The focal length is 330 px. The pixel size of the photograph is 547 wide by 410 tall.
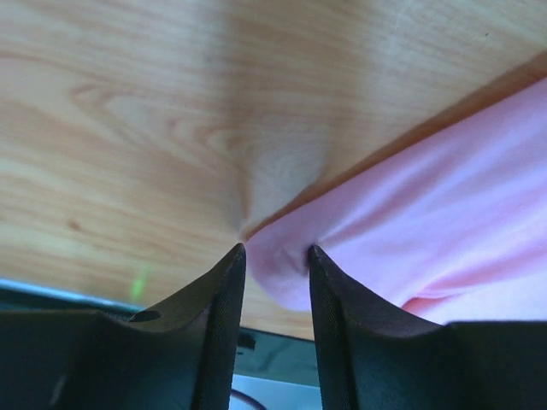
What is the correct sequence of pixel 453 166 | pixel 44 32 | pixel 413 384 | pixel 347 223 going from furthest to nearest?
pixel 347 223, pixel 453 166, pixel 44 32, pixel 413 384

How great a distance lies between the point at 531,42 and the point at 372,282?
0.399ft

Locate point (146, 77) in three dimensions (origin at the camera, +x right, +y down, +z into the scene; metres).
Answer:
(-0.039, -0.039, 0.098)

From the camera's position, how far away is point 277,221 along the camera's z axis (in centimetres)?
14.6

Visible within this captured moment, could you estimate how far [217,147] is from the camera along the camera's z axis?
0.118 metres

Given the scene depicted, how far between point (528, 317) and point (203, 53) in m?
0.238

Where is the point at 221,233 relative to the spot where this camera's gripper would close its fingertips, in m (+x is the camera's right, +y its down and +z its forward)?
(-0.026, -0.008, 0.010)

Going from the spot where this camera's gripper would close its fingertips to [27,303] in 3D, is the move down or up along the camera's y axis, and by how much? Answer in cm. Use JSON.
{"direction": "down", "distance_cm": 4.5}

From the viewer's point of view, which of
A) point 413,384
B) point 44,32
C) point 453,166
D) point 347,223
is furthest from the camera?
point 347,223

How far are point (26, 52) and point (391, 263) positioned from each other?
16.0 centimetres

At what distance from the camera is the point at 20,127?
4.54 inches

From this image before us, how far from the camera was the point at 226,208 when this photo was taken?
0.144 m

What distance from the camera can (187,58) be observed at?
0.093 meters

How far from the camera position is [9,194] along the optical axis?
0.144 meters

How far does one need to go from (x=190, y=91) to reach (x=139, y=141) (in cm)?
3.0

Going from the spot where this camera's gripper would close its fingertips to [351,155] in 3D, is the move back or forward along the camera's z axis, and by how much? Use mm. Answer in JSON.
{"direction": "back", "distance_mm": 32}

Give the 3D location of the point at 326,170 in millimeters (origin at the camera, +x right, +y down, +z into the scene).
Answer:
(18, -14, 124)

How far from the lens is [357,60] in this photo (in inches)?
3.58

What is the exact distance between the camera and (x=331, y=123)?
0.352 ft

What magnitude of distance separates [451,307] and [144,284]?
186 millimetres

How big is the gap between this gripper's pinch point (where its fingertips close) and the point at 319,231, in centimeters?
2.2

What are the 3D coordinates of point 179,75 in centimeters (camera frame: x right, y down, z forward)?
(-2.9, -3.9, 9.7)

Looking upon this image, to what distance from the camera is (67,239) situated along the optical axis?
17.1 cm

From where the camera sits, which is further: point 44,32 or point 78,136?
point 78,136

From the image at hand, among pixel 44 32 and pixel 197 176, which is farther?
pixel 197 176

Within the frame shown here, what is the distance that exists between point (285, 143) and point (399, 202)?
0.161 ft

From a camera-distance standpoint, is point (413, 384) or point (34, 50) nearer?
point (413, 384)
